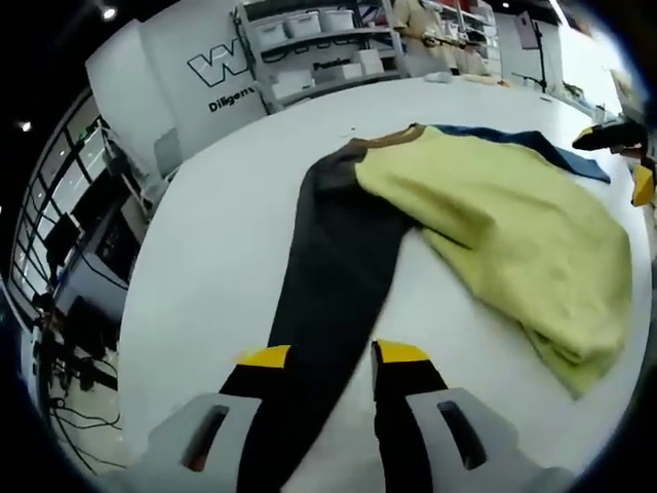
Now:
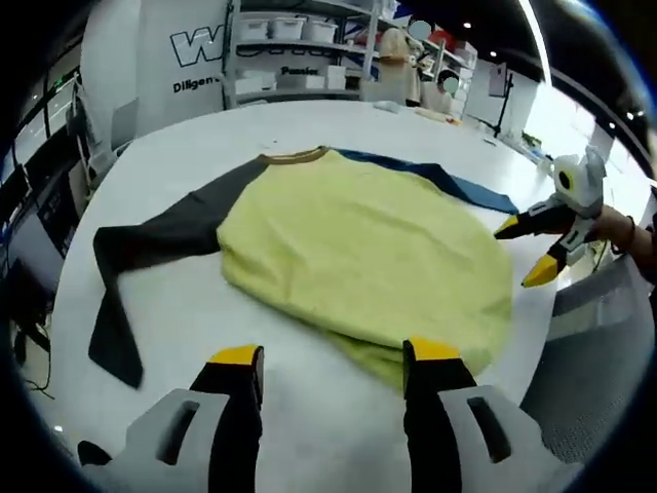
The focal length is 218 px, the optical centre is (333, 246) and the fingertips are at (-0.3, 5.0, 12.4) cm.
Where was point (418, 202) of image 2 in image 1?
[535, 176]
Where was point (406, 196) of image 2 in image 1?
[521, 170]
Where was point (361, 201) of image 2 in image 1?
[486, 179]
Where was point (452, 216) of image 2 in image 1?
[568, 188]
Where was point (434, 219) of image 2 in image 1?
[556, 193]
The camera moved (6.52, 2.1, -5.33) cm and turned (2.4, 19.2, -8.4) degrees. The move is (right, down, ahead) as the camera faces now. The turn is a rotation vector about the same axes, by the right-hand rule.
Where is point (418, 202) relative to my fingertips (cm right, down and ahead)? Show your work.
In image 1: (535, 176)
Lens distortion: too large to triangulate
Depth by eye ≈ 30.1 cm
Right of the camera ≈ 12.5 cm
Down from the camera ≈ -6.4 cm
Offset = (right, down, depth) − fingertips = (12.5, -6.4, 30.1) − (-0.3, 5.0, 12.4) = (12.8, -11.4, 17.7) cm
Between the fingers? no
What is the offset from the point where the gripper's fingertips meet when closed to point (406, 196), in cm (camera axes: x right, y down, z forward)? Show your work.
In image 1: (521, 170)
Lens distortion: too large to triangulate
Depth by eye ≈ 30.8 cm
Right of the camera ≈ 10.8 cm
Down from the camera ≈ -7.4 cm
Offset = (right, down, depth) − fingertips = (10.8, -7.4, 30.8) − (-0.3, 5.0, 12.4) = (11.1, -12.4, 18.4) cm
Between the fingers? no
